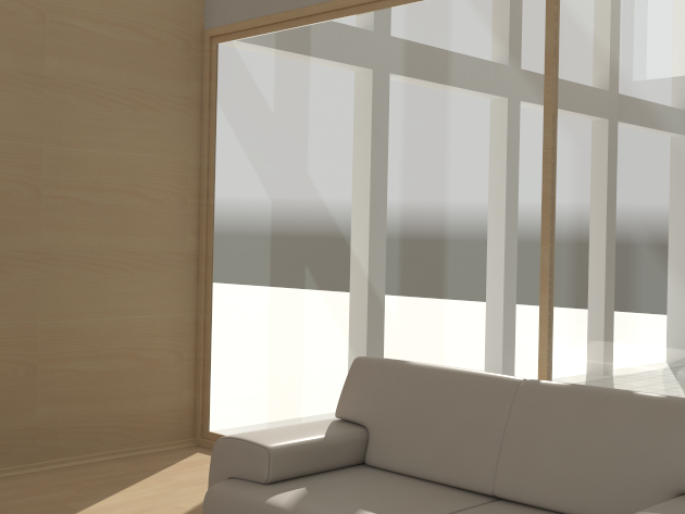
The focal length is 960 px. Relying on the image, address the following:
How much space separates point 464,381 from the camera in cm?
371

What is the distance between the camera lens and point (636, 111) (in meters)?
4.08

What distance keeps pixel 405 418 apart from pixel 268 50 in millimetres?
2870

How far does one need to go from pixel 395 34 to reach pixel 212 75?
5.23 ft

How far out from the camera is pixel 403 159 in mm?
5066

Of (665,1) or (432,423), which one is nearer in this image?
(432,423)

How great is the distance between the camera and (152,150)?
6.03 metres

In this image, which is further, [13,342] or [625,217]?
[13,342]

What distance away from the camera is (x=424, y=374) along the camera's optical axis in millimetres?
3858

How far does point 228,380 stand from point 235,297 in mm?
531

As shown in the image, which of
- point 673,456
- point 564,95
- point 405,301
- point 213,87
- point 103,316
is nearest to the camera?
point 673,456

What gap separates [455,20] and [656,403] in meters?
2.41

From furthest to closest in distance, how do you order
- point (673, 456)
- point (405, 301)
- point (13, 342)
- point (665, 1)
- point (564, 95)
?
point (13, 342), point (405, 301), point (564, 95), point (665, 1), point (673, 456)

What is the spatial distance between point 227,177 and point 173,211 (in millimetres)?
407

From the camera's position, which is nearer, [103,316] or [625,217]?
[625,217]

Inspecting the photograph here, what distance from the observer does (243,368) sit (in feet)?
19.7

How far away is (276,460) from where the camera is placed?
360 cm

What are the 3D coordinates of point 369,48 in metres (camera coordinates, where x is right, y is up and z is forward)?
(0.15, 1.14, 5.25)

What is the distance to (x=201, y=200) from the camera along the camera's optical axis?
6.28 m

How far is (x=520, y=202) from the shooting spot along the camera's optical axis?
179 inches

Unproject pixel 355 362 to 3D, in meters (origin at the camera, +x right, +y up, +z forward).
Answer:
(0.05, -0.45, 4.16)

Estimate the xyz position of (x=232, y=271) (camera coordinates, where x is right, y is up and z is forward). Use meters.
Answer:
(-0.69, -0.09, 6.09)

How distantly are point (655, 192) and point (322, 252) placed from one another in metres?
2.07
